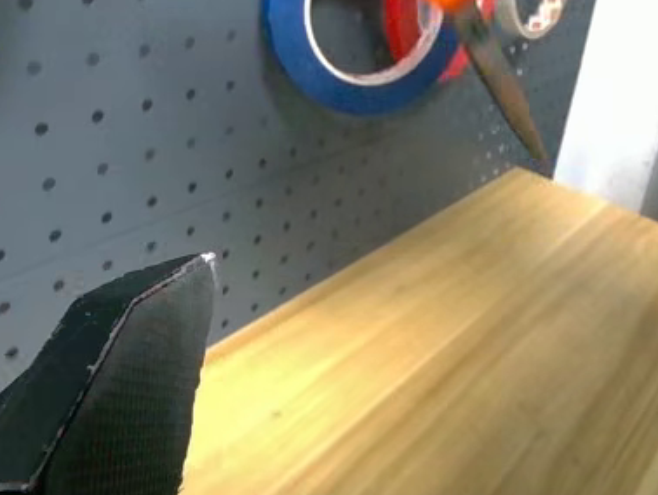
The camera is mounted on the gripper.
Check if the blue tape at column 289, row 21 is closer to camera than the spot at column 427, row 302. (yes/no) Yes
Check if the spot at column 13, row 417 is closer to camera than the spot at column 627, row 368. (yes/no) Yes
Check if the spot at column 93, row 393 is closer to camera than the spot at column 472, row 210. (yes/no) Yes
Check if the spot at column 376, row 345 is closer to camera than the spot at column 63, row 260. (yes/no) No
